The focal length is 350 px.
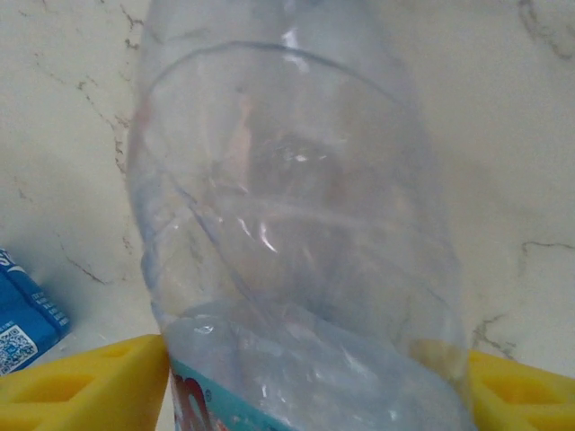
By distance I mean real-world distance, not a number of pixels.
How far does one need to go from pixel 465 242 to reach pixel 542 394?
4.8cm

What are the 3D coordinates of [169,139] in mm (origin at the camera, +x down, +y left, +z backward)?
(-27, 40, -120)

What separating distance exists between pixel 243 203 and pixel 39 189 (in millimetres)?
83

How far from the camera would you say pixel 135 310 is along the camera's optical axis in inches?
5.42

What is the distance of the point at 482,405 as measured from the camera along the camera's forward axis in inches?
2.39

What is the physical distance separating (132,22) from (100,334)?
0.387ft

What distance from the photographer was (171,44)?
11.2 cm

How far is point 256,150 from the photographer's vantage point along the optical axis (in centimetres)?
11.4

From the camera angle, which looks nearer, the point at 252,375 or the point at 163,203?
the point at 252,375

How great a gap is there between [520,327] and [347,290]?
0.177 ft

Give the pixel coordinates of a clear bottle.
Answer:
(296, 224)

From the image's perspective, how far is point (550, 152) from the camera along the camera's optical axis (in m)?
0.097

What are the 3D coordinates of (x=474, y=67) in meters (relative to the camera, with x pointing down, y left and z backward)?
(-0.041, -0.052, -0.096)

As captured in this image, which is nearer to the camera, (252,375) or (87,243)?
(252,375)

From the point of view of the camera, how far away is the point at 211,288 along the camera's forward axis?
12.8cm

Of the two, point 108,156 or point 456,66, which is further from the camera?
point 108,156

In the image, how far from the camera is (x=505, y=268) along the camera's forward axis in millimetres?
106

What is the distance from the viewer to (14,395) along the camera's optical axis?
0.203 ft
